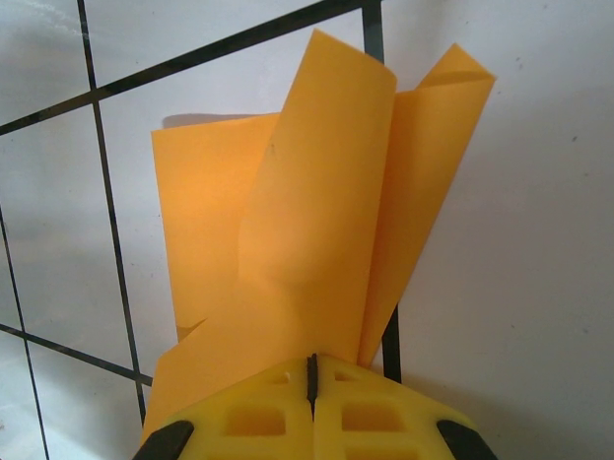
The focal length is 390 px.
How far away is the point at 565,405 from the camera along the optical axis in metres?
0.066

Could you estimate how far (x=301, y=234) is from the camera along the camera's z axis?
9.8 centimetres

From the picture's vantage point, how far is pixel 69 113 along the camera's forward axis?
0.140 metres

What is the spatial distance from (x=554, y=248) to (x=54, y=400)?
0.222 metres

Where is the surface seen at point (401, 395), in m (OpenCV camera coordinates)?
(0.017, 0.030, 0.071)

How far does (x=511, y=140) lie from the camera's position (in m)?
0.065

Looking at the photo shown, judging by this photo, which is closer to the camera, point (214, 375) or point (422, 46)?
point (422, 46)

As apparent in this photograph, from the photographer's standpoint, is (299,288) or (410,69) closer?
(410,69)

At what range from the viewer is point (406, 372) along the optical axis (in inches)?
3.21

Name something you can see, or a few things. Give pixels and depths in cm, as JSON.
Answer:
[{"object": "orange paper", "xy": [315, 242], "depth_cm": 9.6}]

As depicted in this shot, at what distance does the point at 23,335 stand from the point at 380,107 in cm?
21.6

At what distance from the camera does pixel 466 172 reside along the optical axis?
69 mm

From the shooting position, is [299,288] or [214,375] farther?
[214,375]

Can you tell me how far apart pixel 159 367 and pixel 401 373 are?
0.090 m

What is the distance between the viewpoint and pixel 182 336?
130 millimetres

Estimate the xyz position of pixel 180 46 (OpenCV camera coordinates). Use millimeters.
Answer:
(-34, -49, 104)

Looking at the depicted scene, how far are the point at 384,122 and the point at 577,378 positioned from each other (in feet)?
0.185

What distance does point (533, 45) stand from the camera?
61mm
